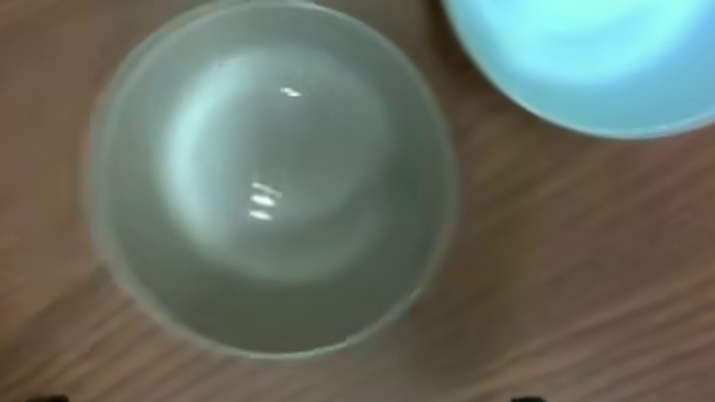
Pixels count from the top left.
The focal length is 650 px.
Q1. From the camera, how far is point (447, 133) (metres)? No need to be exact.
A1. ~0.25 meters

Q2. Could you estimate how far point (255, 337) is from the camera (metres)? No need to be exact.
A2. ~0.24 meters

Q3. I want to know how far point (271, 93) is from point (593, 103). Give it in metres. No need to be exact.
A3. ~0.12 meters

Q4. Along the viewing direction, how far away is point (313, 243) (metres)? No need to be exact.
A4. ~0.26 meters

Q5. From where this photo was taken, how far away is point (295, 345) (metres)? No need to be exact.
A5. ~0.24 meters

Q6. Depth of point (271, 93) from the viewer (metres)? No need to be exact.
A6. ~0.25 meters

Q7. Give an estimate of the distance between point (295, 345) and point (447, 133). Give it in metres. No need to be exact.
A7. ~0.10 meters

